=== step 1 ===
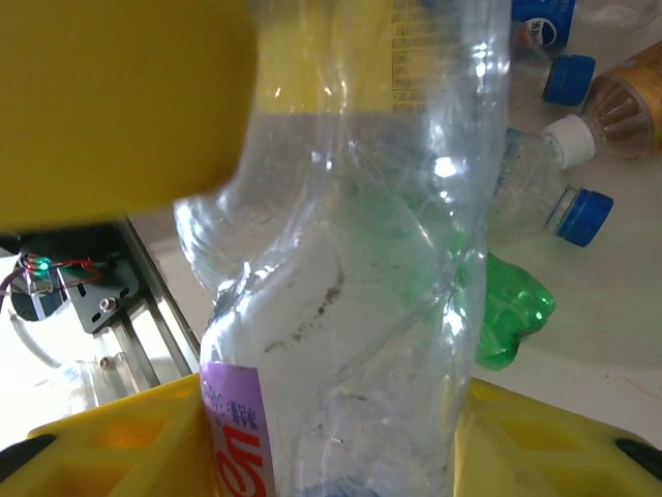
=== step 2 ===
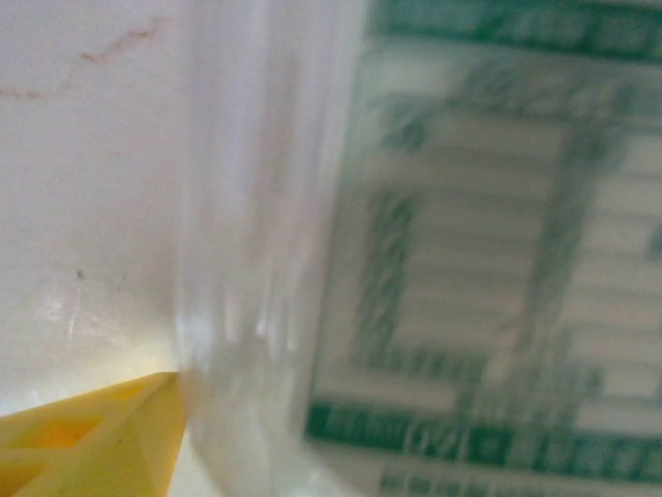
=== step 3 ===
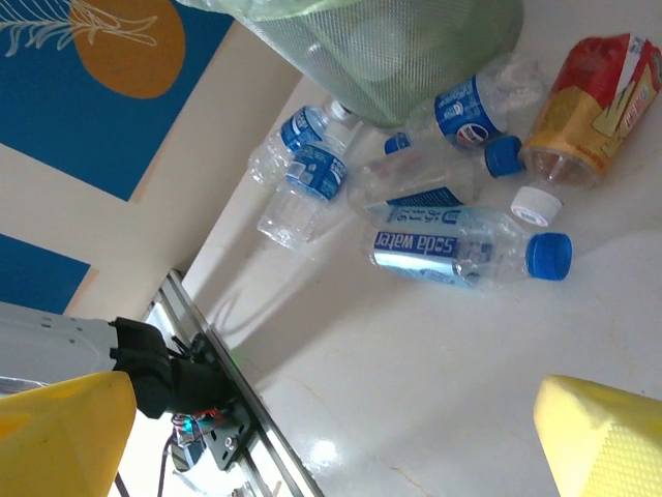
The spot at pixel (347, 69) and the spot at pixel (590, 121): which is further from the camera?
The spot at pixel (347, 69).

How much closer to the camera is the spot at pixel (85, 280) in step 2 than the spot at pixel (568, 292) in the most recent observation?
19.6 centimetres.

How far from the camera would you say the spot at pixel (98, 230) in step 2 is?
~8.4 centimetres.

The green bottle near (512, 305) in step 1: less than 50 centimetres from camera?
Yes.

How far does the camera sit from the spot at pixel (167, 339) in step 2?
~9.1 centimetres.

